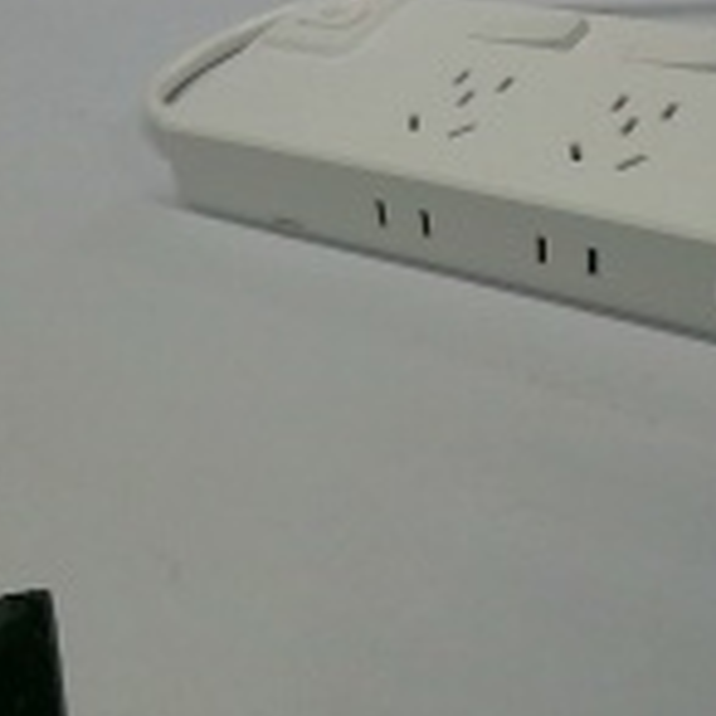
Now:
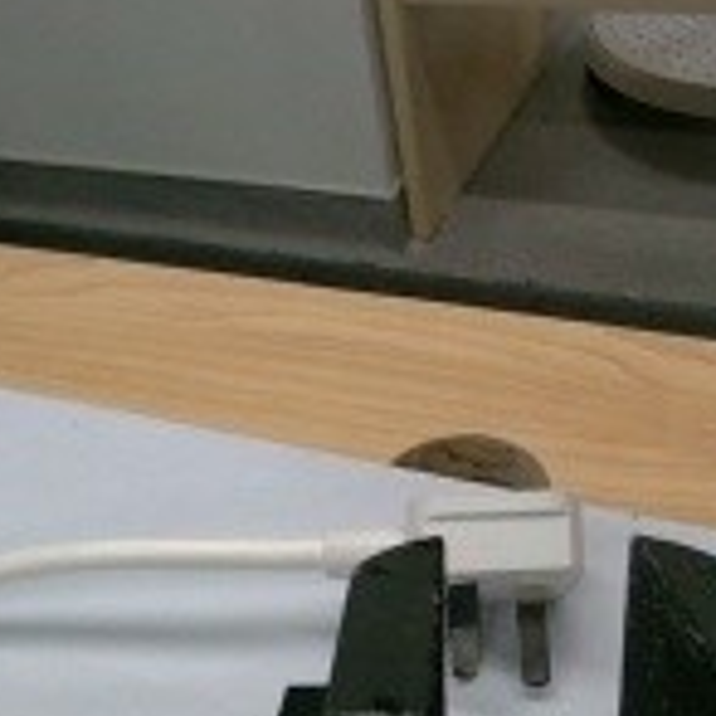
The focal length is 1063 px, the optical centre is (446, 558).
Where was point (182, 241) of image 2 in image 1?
hidden
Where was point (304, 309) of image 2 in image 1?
out of view
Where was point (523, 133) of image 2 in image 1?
out of view
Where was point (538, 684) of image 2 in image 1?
out of view
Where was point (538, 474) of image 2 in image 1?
out of view
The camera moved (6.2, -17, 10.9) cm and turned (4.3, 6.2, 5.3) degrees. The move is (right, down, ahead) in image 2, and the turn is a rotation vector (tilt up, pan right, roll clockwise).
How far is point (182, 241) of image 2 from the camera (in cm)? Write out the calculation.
Same point in image 1: hidden, so can't triangulate
Depth by eye ≈ 154.4 cm
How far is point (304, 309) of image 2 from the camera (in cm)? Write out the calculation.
Same point in image 1: out of view, so can't triangulate
Depth by eye ≈ 36.8 cm
